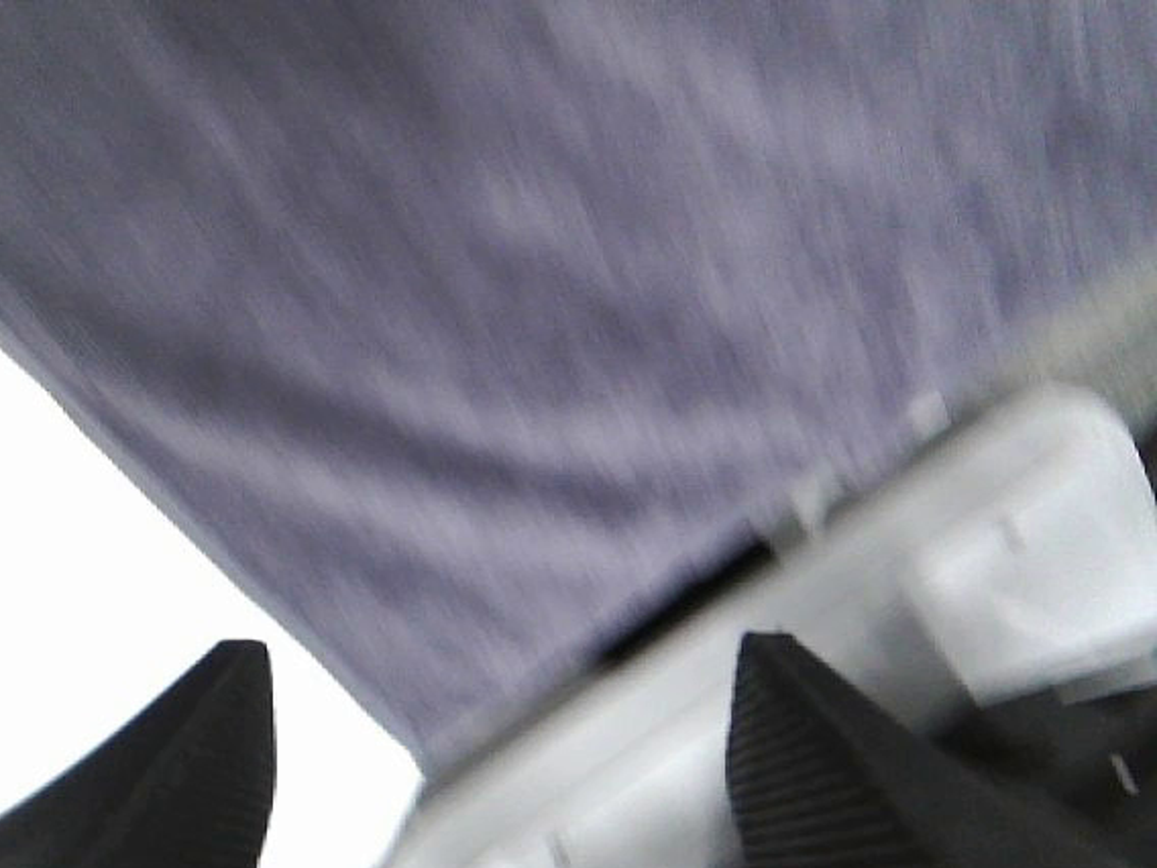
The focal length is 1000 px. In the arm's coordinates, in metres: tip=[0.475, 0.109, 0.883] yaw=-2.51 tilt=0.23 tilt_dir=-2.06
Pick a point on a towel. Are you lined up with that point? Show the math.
Towel: at (526, 306)
Where the gripper would land: (370, 407)
Offset right in the image ≈ 0.042 m
Offset up in the image ≈ 0.027 m
Image right, in the arm's axes = (cos(yaw), sin(yaw)) = (cos(-2.51), sin(-2.51)) = (-0.807, -0.590)
Image up, in the arm's axes = (-sin(yaw), cos(yaw)) = (0.590, -0.807)
Move = offset right × image right + offset up × image up = 0.042 × (-0.807, -0.590) + 0.027 × (0.590, -0.807) = (-0.018, -0.047) m
New position = tip + move = (0.475, 0.109) + (-0.018, -0.047) = (0.457, 0.062) m
Length of the move = √((-0.018)² + (-0.047)²) = 0.050 m
Lined up (within 0.02 m)? 0.050 ≥ 0.02, so no
